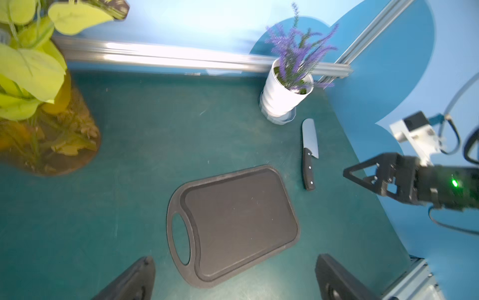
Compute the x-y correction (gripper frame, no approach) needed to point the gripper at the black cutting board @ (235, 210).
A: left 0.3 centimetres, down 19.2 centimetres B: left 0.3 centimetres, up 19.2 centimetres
A: left 0.3 centimetres, down 19.2 centimetres
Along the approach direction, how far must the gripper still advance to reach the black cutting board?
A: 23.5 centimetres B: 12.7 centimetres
A: 23.5 centimetres
